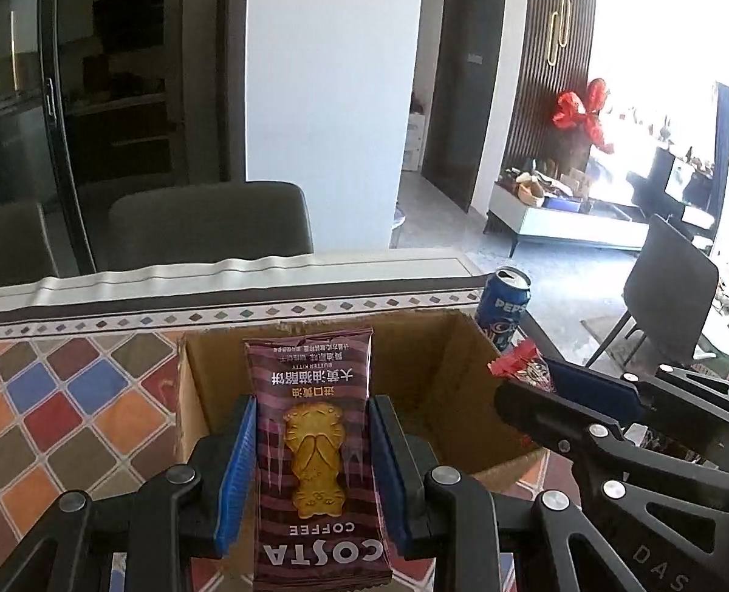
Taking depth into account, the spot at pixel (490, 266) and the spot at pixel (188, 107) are 184 cm apart.
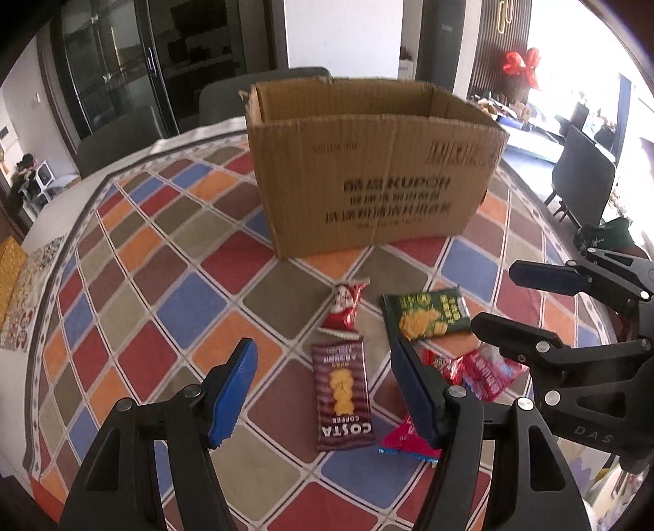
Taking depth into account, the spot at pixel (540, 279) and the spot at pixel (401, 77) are 363 cm apart.
